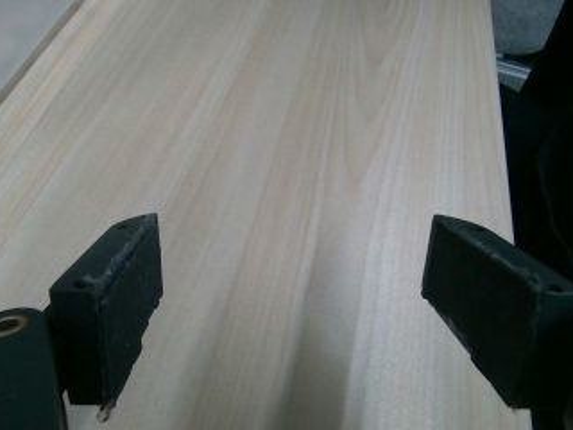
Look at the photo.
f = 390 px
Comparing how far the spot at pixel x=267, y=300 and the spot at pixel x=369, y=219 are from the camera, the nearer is the spot at pixel x=267, y=300.
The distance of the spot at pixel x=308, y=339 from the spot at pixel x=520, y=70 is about 135 cm.
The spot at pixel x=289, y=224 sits 16 cm from the camera.
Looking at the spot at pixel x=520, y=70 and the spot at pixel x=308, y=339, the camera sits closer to the spot at pixel x=308, y=339.
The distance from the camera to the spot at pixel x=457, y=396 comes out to 13 cm.
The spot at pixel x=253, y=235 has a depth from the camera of 15 cm.
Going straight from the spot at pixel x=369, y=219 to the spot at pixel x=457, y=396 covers 7 cm.
